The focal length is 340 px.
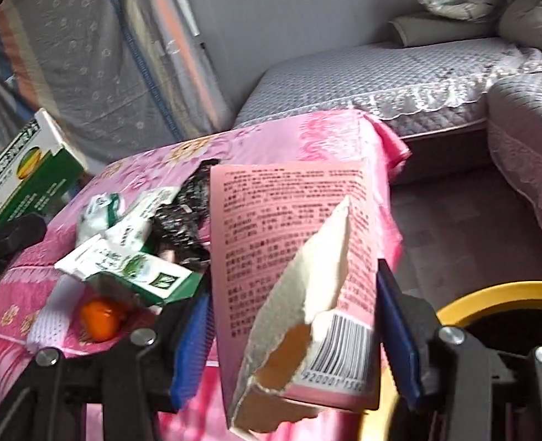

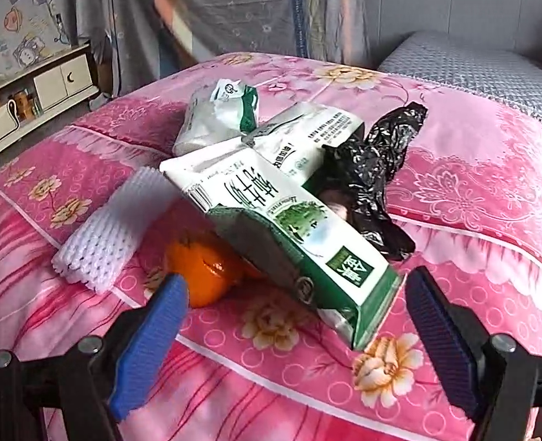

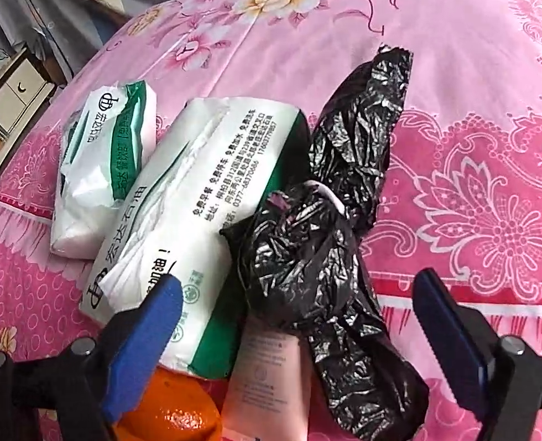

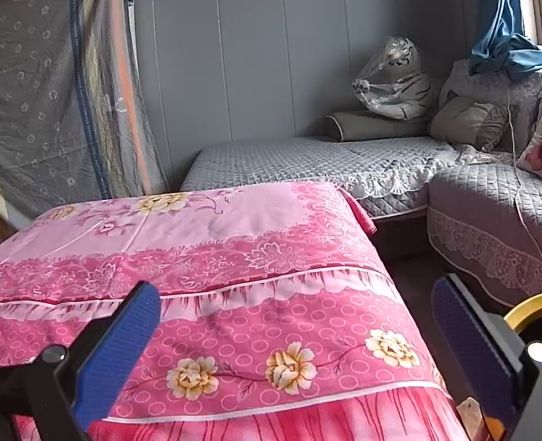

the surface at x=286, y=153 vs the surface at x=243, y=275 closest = surface at x=243, y=275
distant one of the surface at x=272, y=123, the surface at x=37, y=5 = surface at x=272, y=123
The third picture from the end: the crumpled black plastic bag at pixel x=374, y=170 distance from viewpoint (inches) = 10.6
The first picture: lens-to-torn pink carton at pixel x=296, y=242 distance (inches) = 4.0
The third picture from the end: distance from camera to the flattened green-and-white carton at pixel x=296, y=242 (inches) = 8.1
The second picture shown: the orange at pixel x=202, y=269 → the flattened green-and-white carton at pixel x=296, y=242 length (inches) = 2.7
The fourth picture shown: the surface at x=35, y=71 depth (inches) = 49.1
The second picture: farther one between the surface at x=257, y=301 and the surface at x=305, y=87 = surface at x=305, y=87
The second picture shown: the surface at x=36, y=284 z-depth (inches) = 9.7
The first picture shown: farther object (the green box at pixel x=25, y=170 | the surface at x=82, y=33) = surface at x=82, y=33
